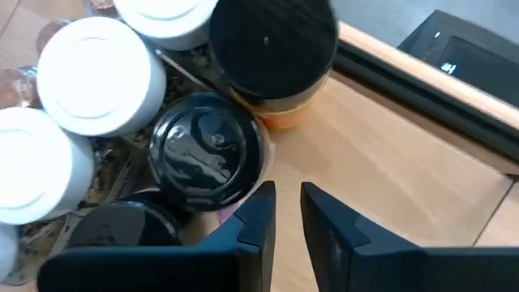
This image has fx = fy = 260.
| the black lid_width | 4.2 cm |
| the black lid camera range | 9.1 cm |
